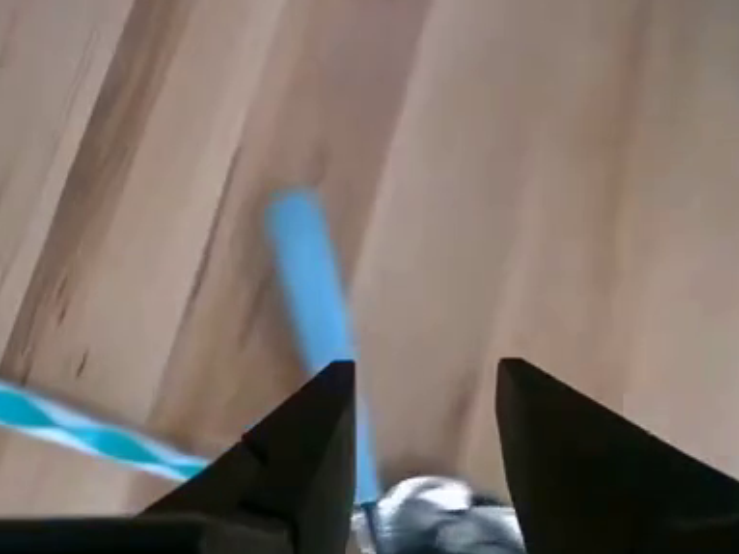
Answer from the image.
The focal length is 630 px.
range to point x=346, y=45 = 193 mm.
depth to point x=226, y=404 = 176 mm.
point x=491, y=541 depth value = 162 mm.
viewer distance to point x=597, y=172 = 193 mm.
measured depth of point x=624, y=232 = 191 mm.
depth at point x=354, y=251 = 185 mm.
